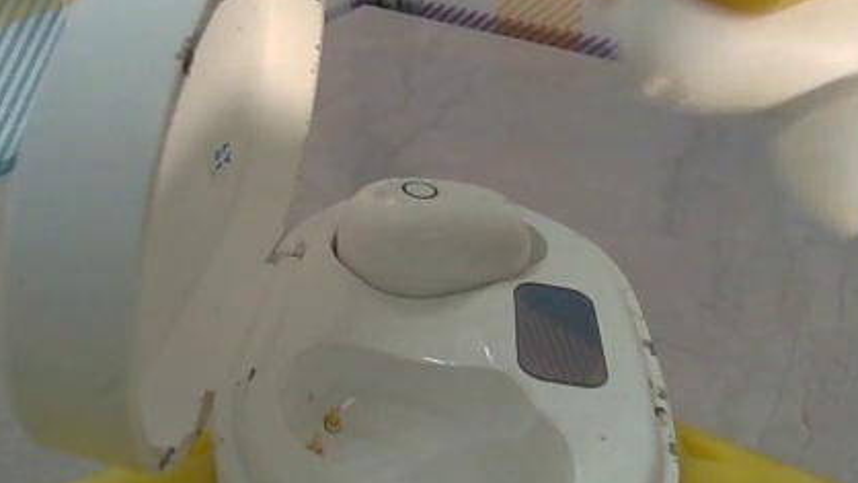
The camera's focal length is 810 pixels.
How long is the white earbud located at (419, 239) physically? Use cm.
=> 2.1cm.
